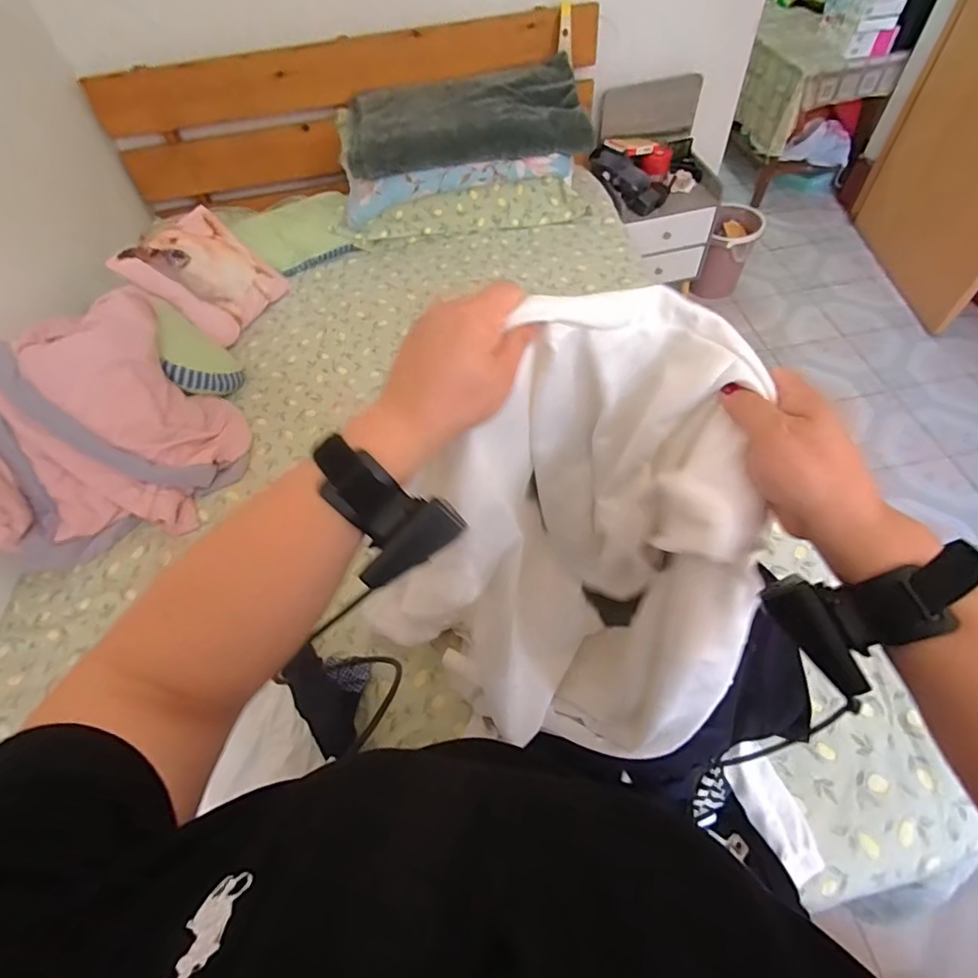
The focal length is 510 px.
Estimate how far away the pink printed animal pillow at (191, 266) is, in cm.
128.0
